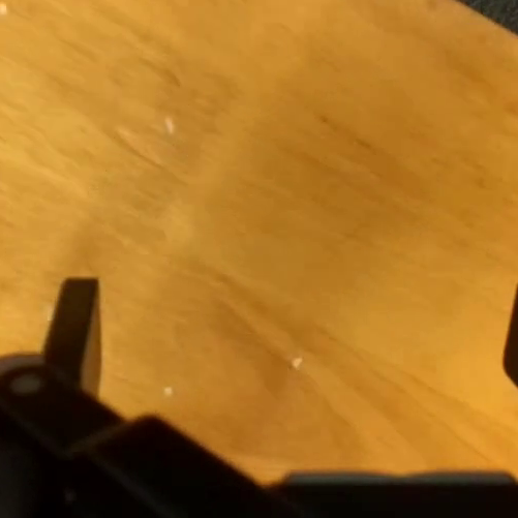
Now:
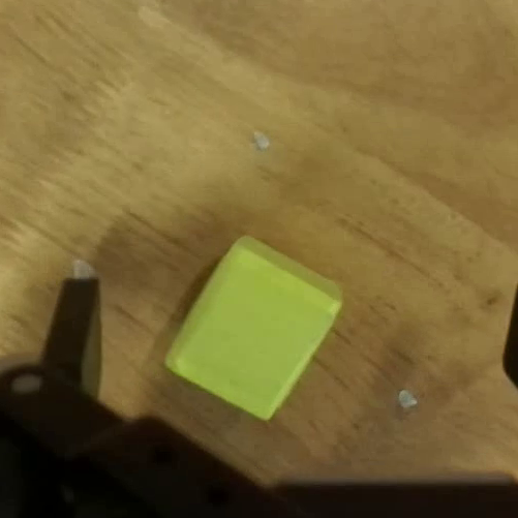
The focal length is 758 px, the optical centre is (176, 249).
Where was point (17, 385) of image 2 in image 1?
on the gripper
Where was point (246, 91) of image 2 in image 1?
hidden
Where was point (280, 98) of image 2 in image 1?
hidden
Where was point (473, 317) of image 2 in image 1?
out of view
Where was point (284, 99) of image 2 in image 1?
hidden
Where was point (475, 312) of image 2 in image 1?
out of view
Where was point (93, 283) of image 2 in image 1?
on the gripper
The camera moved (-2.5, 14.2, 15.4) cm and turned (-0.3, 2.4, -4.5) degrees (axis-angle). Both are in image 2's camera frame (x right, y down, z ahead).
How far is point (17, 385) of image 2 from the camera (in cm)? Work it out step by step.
In image 1: it moves with the camera, so can't triangulate
Depth ≈ 11.2 cm
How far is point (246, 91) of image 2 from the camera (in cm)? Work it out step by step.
In image 1: hidden, so can't triangulate
Depth ≈ 19.0 cm
